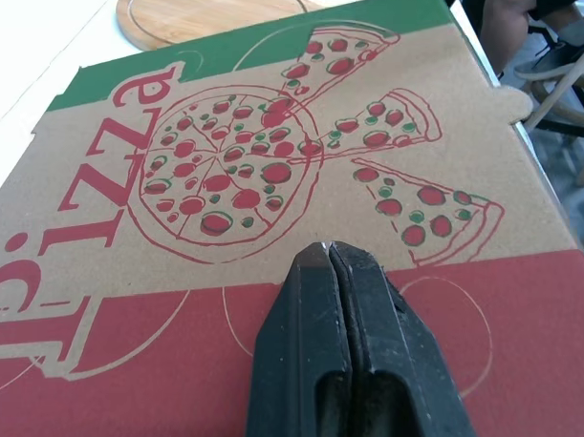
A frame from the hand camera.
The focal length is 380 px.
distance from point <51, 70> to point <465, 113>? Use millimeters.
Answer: 323 mm
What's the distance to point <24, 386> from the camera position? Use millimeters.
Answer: 103 mm
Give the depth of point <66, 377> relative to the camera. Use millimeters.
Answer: 102 mm
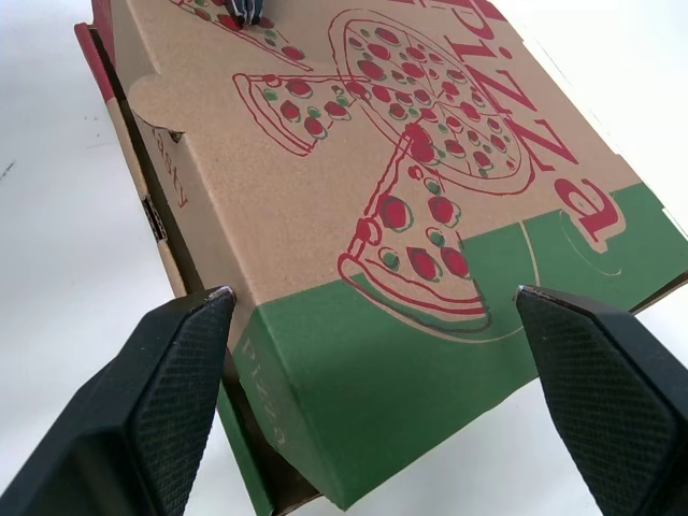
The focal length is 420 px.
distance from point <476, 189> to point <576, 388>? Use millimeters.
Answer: 81 mm
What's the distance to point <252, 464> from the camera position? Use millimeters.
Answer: 120 mm
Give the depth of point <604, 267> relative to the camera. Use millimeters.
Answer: 152 mm
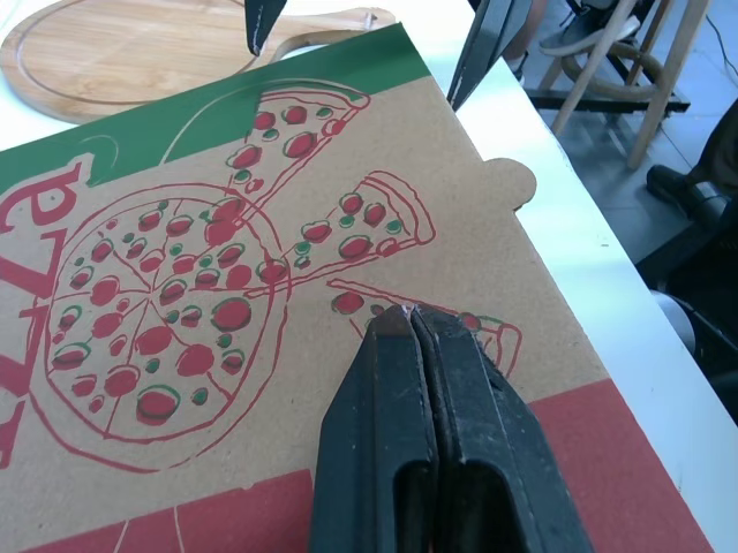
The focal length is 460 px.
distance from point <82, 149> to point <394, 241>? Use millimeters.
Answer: 143 mm
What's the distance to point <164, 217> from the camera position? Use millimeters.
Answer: 148 mm
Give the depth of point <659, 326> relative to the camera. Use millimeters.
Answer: 234 mm
